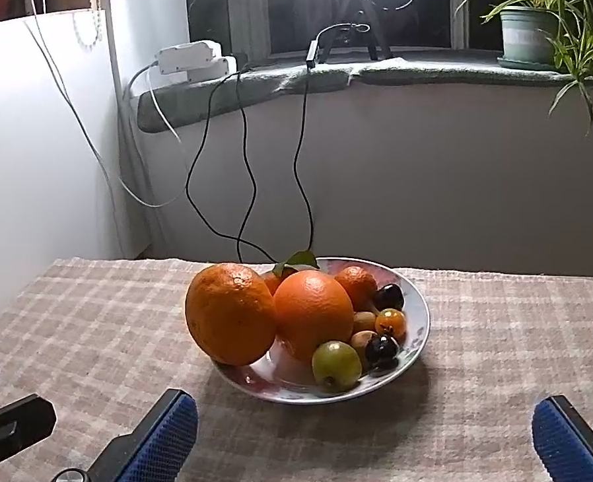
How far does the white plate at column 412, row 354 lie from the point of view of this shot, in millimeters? 268 mm
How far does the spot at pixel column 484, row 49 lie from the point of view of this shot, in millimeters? 1128 mm
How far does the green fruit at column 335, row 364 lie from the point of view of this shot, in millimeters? 254 mm
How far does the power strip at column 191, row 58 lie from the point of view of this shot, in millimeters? 681 mm
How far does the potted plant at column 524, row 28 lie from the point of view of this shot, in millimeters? 531 mm
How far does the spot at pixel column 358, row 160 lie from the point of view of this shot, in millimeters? 668 mm
